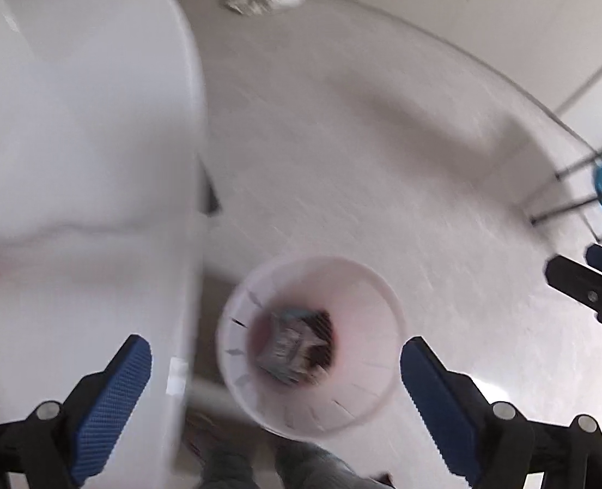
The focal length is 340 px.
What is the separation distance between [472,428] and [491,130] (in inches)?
61.85

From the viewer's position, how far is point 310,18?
1.326 m

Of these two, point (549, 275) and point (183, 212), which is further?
point (183, 212)

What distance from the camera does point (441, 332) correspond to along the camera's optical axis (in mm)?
975

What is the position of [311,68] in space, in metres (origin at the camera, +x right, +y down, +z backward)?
(0.052, -0.701, -1.216)

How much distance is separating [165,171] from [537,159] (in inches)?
66.62

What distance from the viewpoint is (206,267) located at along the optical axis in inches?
36.72

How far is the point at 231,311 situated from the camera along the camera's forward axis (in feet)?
1.335

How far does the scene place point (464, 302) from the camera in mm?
1017

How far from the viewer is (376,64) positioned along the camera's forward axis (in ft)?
4.203

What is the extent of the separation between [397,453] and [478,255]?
0.713 metres

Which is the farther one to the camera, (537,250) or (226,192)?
(537,250)

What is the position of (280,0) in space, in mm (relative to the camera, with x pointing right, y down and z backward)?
(-72, -1139, -1268)

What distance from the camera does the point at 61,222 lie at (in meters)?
0.192

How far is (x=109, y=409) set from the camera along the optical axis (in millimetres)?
73

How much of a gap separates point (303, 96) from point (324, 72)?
0.568 feet

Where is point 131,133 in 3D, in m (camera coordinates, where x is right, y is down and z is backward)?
(-0.126, -0.084, -0.219)

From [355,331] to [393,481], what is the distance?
663 millimetres

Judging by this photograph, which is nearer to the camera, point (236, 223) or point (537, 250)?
point (236, 223)

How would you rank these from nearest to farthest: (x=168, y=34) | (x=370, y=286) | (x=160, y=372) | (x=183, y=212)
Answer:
(x=160, y=372) < (x=183, y=212) < (x=168, y=34) < (x=370, y=286)

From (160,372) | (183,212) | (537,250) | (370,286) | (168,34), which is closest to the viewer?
(160,372)

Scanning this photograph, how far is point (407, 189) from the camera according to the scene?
1.105m

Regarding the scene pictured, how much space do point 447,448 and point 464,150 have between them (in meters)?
1.370
